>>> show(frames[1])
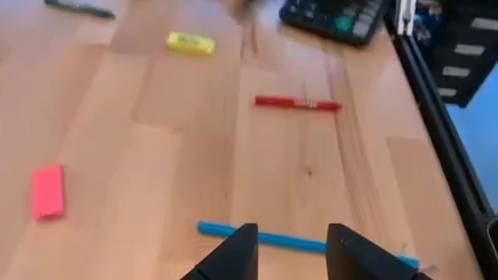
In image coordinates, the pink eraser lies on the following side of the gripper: left.
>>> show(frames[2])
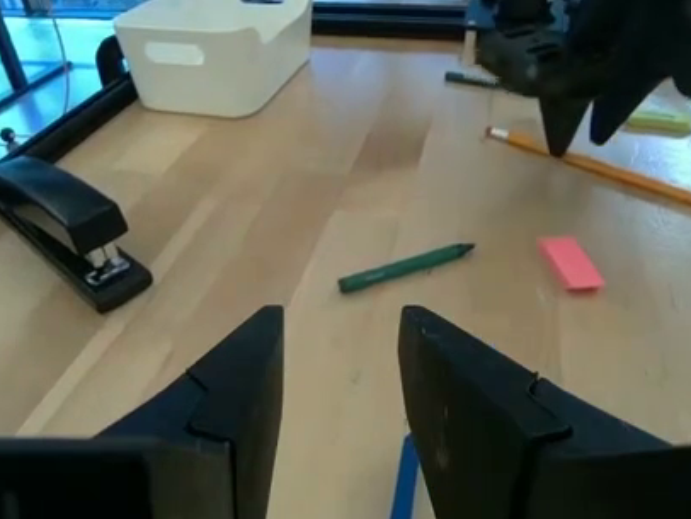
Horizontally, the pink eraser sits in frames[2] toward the right.
